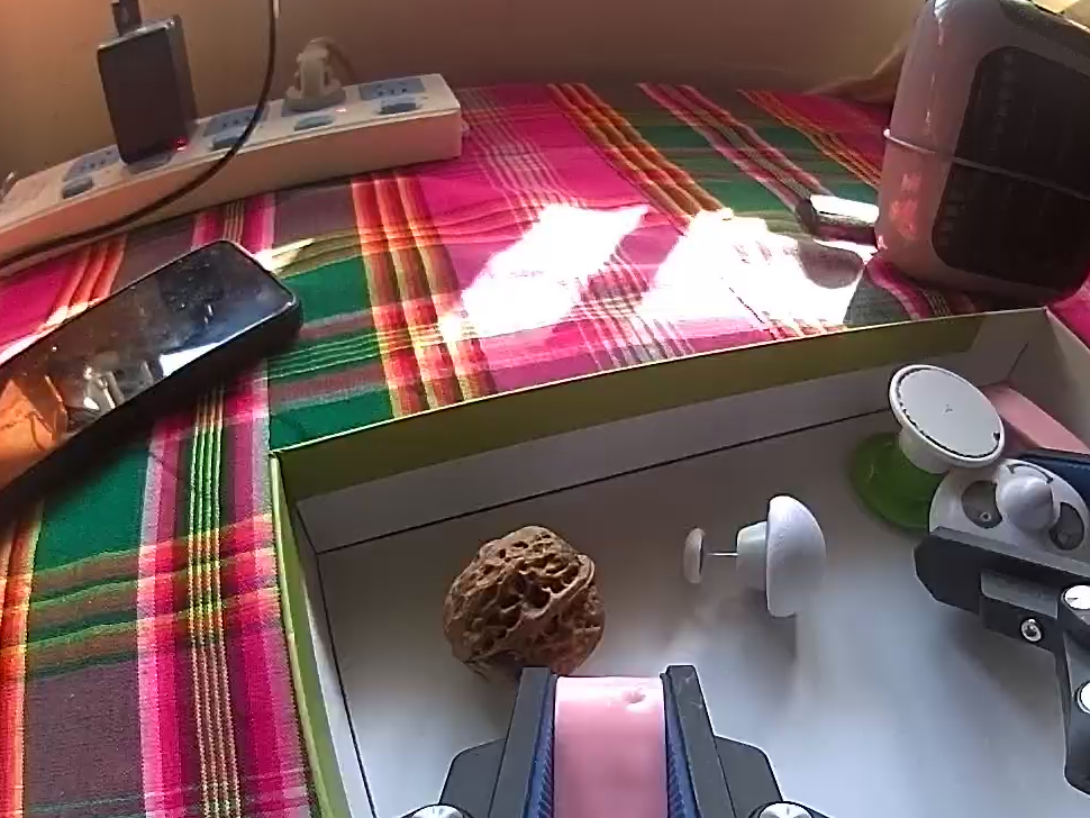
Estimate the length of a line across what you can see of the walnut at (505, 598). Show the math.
True size ≈ 2.9 cm
Endpoints: (446, 597), (600, 601)
Apparent size = √((600 − 446)² + (601 − 597)²) = 154 px
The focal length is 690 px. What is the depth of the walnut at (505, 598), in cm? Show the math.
Depth = focal length × true size ÷ apparent size = 690 × 2.9 ÷ 154 = 13.0 cm
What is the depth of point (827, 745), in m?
0.14
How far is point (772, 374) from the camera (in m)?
0.17
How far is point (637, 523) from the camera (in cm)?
16.8
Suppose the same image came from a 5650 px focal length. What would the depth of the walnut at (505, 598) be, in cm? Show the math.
Depth = focal length × true size ÷ apparent size = 5650 × 2.9 ÷ 154 = 106.4 cm
